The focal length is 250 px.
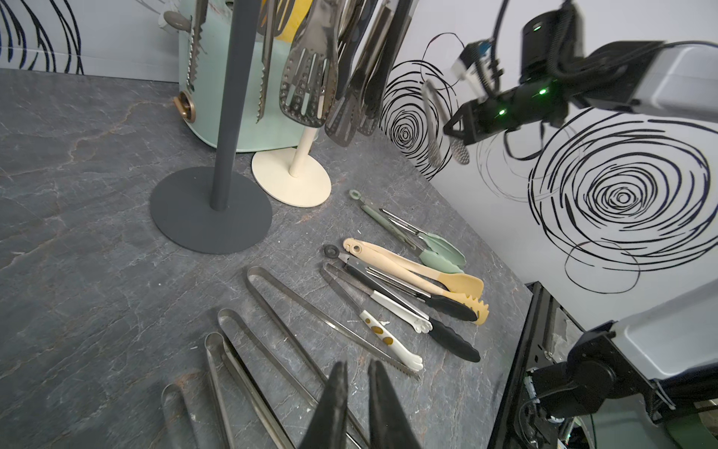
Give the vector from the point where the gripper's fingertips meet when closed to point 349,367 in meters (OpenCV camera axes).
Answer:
(-0.009, 0.104, 0.199)

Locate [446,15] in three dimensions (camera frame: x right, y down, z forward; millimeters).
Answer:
(218, -480, 607)

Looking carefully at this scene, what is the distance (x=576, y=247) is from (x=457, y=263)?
31.0cm

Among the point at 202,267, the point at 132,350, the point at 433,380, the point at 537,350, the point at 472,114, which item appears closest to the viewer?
the point at 132,350

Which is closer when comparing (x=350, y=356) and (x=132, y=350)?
(x=132, y=350)

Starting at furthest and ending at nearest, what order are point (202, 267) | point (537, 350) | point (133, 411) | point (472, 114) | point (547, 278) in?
point (547, 278) > point (537, 350) > point (472, 114) > point (202, 267) > point (133, 411)

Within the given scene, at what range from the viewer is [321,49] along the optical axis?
19.5cm

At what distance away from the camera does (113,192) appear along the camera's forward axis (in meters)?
0.285

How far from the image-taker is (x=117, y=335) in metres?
0.218

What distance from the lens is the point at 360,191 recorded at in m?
0.510

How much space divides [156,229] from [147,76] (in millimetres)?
325

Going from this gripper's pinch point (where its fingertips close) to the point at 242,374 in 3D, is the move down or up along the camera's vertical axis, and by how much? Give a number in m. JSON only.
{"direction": "down", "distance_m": 0.076}

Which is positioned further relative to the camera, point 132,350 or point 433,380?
point 433,380

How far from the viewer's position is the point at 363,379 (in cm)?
29.4

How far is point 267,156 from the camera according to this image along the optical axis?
43.1 cm

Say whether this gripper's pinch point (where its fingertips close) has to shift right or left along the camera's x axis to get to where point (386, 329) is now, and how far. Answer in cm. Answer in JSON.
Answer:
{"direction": "right", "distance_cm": 3.8}

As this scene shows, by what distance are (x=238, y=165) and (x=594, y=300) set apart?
796 millimetres

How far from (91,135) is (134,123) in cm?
5.3

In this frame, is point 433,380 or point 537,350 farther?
point 537,350

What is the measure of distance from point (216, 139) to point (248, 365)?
0.288 meters

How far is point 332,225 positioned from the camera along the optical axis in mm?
417

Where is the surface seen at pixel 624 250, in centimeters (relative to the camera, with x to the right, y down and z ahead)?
(55.7, 4.4, 52.0)

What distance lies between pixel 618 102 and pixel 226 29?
46.4 centimetres

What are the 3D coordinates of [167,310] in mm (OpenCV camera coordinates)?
(-185, 76, 244)

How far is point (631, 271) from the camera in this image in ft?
1.714

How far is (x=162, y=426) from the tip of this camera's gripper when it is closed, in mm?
209

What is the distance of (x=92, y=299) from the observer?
0.223m
